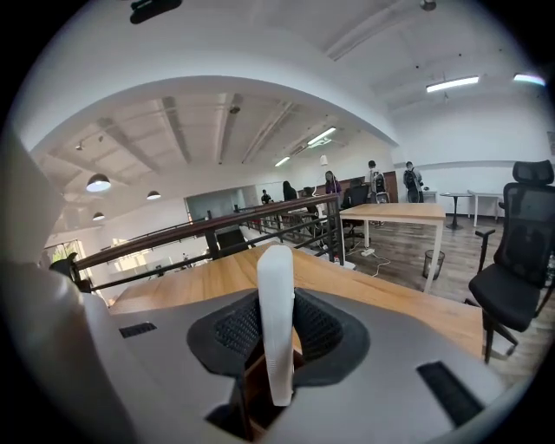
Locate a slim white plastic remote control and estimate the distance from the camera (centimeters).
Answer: (276, 322), 9.9 centimeters
